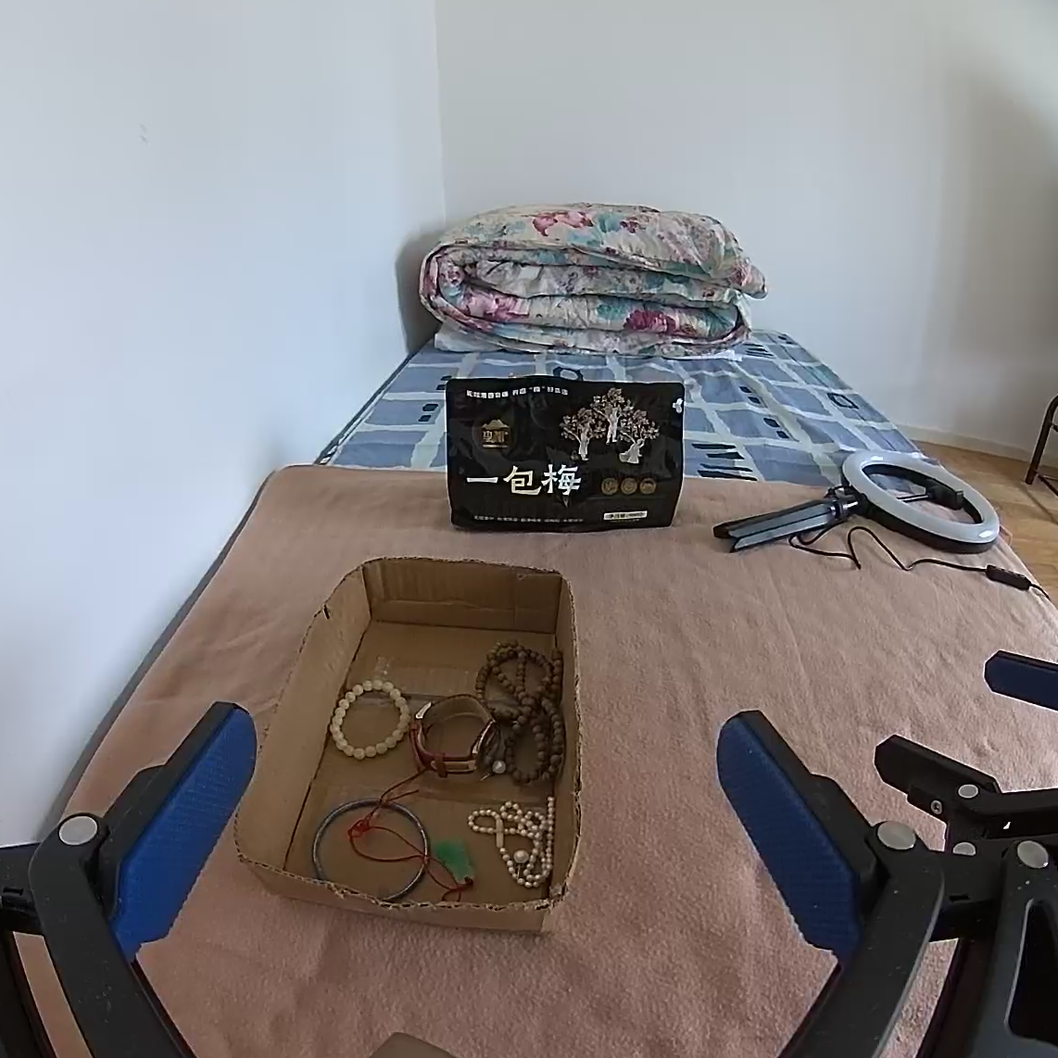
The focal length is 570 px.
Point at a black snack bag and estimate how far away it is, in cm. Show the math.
Pixel: (566, 455)
Edge pixels: (445, 452), (684, 452)
Apparent size = 684 - 445 = 239 px
Real size ≈ 23.7 cm
Depth = focal length * real size / apparent size = 570 * 23.7 / 239 = 56.5 cm
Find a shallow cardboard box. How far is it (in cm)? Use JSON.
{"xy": [330, 652], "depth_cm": 39.5}
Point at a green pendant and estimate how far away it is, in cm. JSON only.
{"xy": [452, 861], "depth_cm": 29.0}
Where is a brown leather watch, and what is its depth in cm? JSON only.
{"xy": [455, 737], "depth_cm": 36.8}
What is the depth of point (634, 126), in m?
1.218
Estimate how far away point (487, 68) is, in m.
1.165
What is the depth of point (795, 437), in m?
0.811
